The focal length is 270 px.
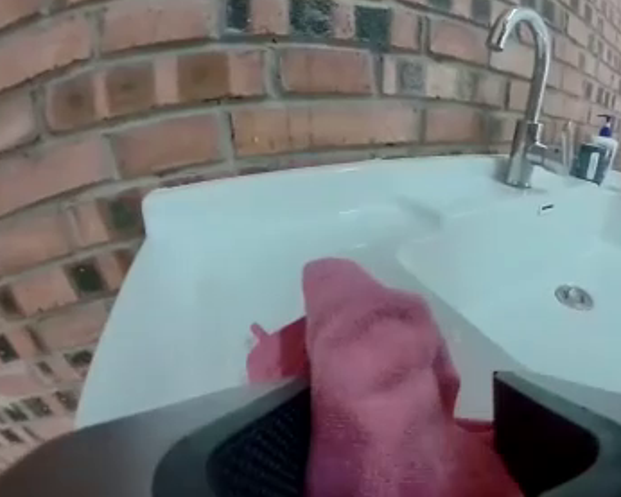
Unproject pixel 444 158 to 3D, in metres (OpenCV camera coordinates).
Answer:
(0.192, -0.138, 0.357)

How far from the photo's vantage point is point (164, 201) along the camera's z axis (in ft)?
0.934

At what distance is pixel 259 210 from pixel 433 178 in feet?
0.768

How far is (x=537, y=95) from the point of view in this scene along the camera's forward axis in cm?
27.1

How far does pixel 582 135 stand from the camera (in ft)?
1.390

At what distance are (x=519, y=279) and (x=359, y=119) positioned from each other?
0.326 metres

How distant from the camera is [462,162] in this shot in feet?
1.179

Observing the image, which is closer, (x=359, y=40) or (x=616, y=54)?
(x=359, y=40)

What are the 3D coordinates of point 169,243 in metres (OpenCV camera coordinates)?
(-0.141, -0.005, 0.277)

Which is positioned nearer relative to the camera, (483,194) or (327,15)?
(327,15)

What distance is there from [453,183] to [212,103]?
32.3cm

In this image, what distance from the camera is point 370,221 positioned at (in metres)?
0.300

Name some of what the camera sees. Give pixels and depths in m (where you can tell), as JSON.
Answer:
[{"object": "cloth", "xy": [386, 478]}, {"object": "faucet", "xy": [523, 153], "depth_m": 0.317}, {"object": "sink", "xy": [187, 241], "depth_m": 0.281}]

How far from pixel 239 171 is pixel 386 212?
0.575 feet

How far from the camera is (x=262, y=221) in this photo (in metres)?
0.305

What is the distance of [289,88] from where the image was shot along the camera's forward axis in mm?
283

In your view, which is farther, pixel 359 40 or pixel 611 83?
pixel 611 83

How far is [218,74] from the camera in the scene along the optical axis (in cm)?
26.0
